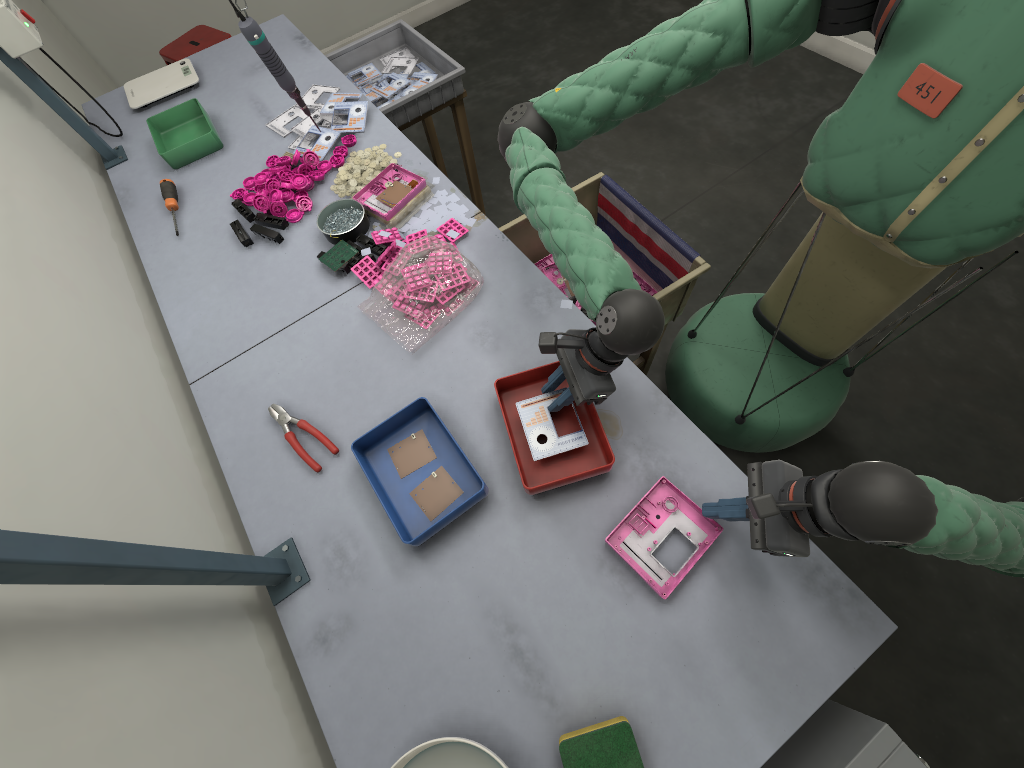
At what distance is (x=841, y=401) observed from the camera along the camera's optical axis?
1.271 metres

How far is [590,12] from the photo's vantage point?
2.685 m

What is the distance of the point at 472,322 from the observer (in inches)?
33.80

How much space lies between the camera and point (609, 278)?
572 millimetres

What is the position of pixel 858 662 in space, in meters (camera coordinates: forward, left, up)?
(0.564, -0.459, -0.369)

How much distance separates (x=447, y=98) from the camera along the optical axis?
4.505 ft

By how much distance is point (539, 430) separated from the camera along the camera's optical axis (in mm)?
713

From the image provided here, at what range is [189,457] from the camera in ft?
2.515

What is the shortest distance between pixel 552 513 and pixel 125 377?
0.773 metres

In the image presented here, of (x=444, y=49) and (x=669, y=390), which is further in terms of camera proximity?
(x=444, y=49)

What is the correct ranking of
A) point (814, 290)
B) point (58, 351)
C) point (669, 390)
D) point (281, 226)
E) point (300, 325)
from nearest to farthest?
point (58, 351) < point (300, 325) < point (281, 226) < point (814, 290) < point (669, 390)

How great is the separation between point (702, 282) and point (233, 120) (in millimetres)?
1703

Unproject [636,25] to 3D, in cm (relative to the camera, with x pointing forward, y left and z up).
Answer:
(257.2, -75.1, 216.4)

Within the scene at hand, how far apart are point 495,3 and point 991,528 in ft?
11.994

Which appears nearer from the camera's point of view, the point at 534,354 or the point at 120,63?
the point at 534,354

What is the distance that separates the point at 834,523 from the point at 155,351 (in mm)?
1199

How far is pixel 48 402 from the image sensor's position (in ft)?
1.839

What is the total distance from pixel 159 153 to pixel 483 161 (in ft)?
4.658

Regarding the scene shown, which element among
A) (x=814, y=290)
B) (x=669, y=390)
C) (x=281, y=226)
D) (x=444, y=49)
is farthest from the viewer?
(x=444, y=49)

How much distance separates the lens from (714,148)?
81.06 inches

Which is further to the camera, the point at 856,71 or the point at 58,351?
the point at 856,71

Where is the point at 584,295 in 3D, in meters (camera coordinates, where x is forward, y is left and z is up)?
(0.595, -0.101, 0.123)

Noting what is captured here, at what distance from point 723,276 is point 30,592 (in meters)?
1.982
